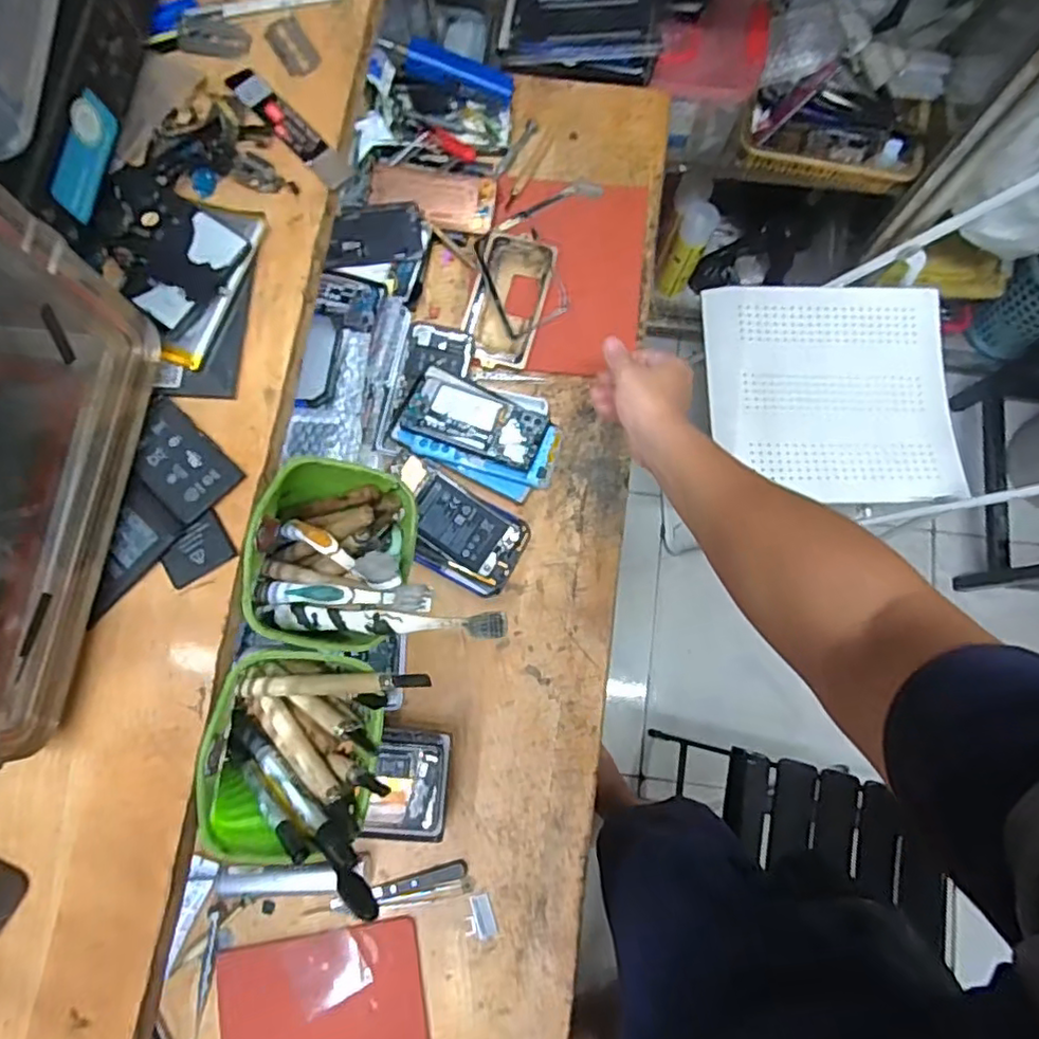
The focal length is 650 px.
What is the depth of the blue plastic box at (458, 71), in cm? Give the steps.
Opposite edges: (403, 54), (513, 90)
Physical span parallel to the image plane ≈ 14.1 cm
Span in the image = √((513 - 403)² + (90 - 54)²) = 116 px
Depth = focal length × physical span / span in the image = 650 × 14.1 / 116 = 79.0 cm
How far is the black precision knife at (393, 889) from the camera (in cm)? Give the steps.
Opposite edges: (330, 910), (469, 871)
Physical span parallel to the image plane ≈ 14.7 cm
Span in the image = √((469 - 330)² + (910 - 871)²) = 144 px
Depth = focal length × physical span / span in the image = 650 × 14.7 / 144 = 66.4 cm
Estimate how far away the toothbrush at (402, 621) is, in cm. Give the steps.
Opposite edges: (271, 617), (507, 626)
Physical span parallel to the image plane ≈ 13.3 cm
Span in the image = √((507 - 271)² + (626 - 617)²) = 236 px
Depth = focal length × physical span / span in the image = 650 × 13.3 / 236 = 36.6 cm
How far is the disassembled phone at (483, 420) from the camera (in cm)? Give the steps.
Opposite edges: (402, 408), (547, 460)
Physical span parallel to the image plane ≈ 17.2 cm
Span in the image = √((547 - 402)² + (460 - 408)²) = 154 px
Depth = focal length × physical span / span in the image = 650 × 17.2 / 154 = 72.6 cm
